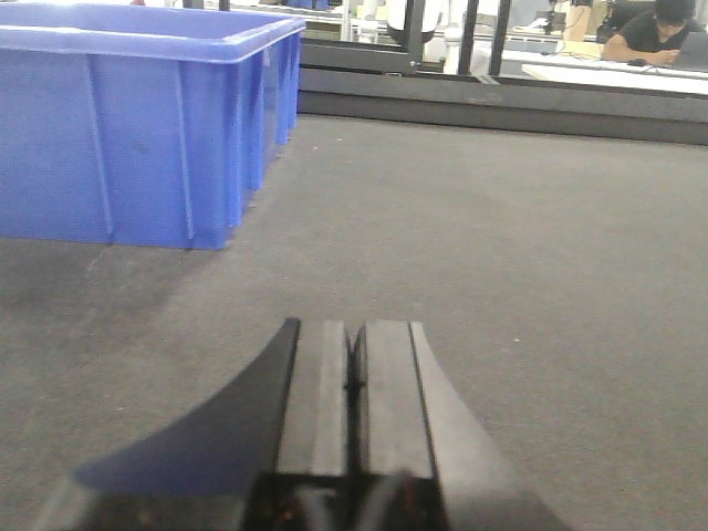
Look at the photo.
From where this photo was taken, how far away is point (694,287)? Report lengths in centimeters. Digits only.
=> 47.5
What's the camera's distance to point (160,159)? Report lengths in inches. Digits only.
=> 16.8
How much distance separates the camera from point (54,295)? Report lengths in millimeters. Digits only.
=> 386
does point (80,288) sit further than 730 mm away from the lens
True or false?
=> False
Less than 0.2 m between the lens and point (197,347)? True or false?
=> False
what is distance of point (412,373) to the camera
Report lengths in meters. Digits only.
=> 0.096
